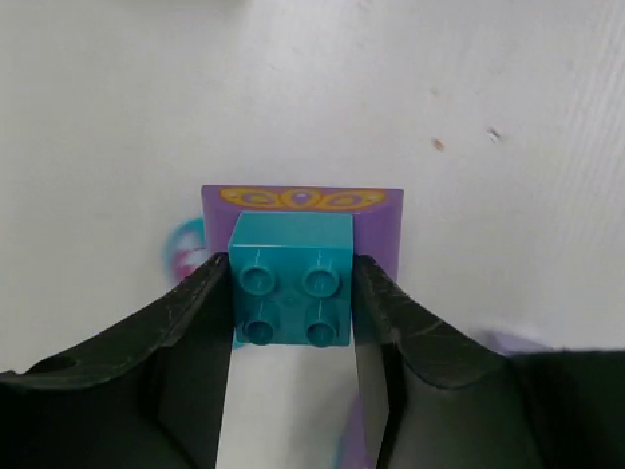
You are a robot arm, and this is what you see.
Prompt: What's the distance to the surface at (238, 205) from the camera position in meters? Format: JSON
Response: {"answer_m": 0.152}

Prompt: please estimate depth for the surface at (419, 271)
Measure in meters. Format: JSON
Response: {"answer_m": 0.272}

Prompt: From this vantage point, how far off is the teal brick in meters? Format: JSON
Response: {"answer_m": 0.128}

